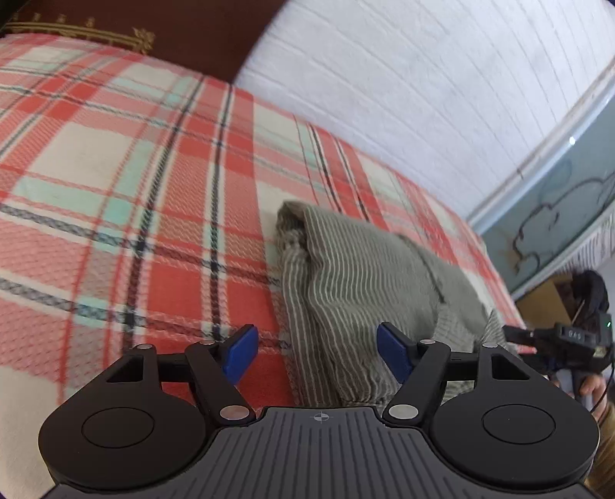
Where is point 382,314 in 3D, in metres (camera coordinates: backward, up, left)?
(-0.162, -0.033, -0.037)

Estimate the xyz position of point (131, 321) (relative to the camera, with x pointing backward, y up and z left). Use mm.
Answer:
(-116, -31, 92)

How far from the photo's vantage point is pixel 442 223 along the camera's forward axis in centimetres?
55.0

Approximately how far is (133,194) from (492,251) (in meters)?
1.137

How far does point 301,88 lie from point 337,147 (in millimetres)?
138

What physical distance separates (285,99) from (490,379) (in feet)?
1.704

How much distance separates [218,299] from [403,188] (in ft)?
1.468

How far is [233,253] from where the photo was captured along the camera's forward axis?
0.189 meters

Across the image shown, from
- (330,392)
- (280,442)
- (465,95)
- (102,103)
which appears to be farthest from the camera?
(465,95)

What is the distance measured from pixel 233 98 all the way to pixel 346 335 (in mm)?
367

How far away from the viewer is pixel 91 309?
105 mm

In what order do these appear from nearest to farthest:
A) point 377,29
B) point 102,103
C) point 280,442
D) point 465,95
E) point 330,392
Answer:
point 280,442 < point 330,392 < point 102,103 < point 377,29 < point 465,95

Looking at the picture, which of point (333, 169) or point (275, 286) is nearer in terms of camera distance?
point (275, 286)

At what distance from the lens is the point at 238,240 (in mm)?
200

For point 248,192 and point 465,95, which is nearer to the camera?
point 248,192

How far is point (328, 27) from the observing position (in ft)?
1.190

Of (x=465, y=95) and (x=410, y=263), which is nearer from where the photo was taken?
(x=410, y=263)

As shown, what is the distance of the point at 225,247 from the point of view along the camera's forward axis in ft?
0.616

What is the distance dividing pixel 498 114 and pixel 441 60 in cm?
23.2

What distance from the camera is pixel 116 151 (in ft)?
0.563

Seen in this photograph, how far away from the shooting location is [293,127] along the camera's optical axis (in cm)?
40.0

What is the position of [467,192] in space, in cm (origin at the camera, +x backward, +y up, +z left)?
(-73.5, 19.2, -43.2)

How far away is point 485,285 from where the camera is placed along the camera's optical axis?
0.509m
